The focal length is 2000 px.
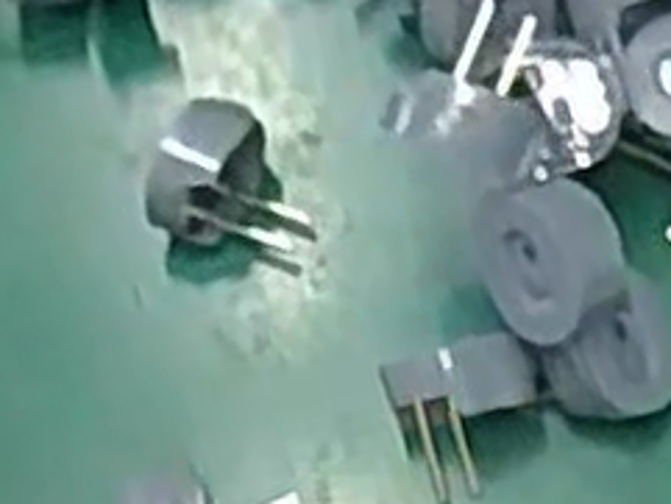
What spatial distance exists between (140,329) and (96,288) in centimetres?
1.3

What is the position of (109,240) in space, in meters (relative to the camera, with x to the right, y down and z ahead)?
(-0.046, -0.002, 0.420)

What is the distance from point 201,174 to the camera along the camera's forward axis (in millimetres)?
399

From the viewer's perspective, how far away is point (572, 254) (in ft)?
1.200

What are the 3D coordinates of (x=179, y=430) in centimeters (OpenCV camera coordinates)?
(-3.1, 3.5, 40.4)

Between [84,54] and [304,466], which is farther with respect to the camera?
[84,54]

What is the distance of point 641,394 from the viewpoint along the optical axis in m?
0.384

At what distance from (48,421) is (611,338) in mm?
113

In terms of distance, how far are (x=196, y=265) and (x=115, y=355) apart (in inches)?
0.98

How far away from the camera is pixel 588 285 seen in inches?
14.42

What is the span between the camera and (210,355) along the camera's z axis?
0.412 m

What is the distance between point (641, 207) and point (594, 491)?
0.058m

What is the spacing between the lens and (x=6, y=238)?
42.2cm

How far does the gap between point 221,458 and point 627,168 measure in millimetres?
99

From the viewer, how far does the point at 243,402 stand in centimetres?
40.6

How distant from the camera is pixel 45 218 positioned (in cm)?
42.4

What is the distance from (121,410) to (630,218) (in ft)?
0.357

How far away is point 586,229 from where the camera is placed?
0.366m

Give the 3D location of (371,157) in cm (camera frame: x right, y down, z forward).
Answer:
(0.8, -2.0, 42.3)
